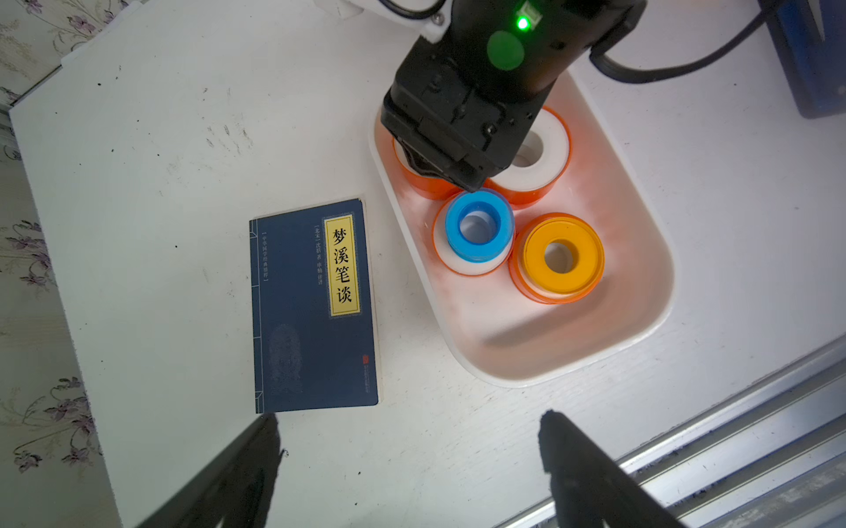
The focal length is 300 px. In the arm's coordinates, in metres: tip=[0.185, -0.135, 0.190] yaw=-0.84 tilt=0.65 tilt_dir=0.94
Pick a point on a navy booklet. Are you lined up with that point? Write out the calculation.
Navy booklet: at (313, 309)
Going straight down, the gripper lands at: (450, 352)
Gap right in the picture ≈ -0.132 m
Gap up in the picture ≈ 0.038 m
Picture right, in the arm's axes = (cos(yaw), sin(yaw)) = (cos(-0.84), sin(-0.84)) = (0.667, -0.745)
Picture up, in the arm's axes = (-sin(yaw), cos(yaw)) = (0.745, 0.667)
Move = gap right · picture right + gap up · picture up = -0.132 · (0.667, -0.745) + 0.038 · (0.745, 0.667) = (-0.060, 0.124) m
Target = tip + move = (0.185, -0.135) + (-0.060, 0.124) = (0.125, -0.011) m
Length of the move = √((-0.060)² + 0.124²) = 0.138 m
Lined up (within 0.02 m)? 0.138 ≥ 0.02, so no
